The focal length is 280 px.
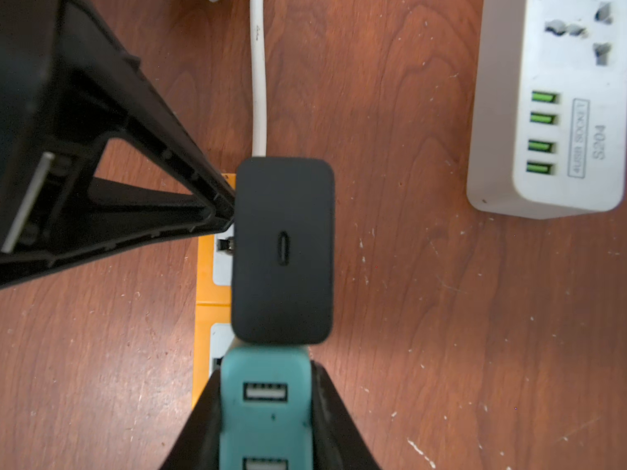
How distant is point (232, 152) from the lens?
0.502ft

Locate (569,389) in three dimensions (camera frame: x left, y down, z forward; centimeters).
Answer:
(-13.5, 7.7, 17.3)

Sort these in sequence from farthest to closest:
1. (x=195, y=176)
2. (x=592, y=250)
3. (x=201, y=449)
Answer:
(x=592, y=250) → (x=195, y=176) → (x=201, y=449)

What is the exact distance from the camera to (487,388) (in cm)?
16.7

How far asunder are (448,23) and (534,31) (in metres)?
0.047

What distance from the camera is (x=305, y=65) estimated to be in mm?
161

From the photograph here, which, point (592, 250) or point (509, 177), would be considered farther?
point (592, 250)

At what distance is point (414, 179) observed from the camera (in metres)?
0.167

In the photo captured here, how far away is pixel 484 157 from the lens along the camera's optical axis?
159 mm

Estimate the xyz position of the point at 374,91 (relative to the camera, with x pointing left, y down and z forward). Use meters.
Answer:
(-0.034, -0.078, 0.166)

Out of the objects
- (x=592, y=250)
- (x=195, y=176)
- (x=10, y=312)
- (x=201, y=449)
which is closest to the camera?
(x=201, y=449)

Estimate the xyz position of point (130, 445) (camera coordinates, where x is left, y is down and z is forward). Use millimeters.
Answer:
(100, 107, 141)

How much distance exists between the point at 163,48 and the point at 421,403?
0.773ft

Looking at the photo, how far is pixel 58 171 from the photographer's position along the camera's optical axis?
6.4cm

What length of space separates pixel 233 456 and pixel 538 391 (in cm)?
17.3

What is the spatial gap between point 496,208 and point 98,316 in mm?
223

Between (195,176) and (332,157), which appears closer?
(195,176)

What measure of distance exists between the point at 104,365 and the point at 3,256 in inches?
4.38

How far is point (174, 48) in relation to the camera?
15.0cm

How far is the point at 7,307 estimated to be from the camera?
0.135 m

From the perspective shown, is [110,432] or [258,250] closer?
[258,250]

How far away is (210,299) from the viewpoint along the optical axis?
14.0 cm
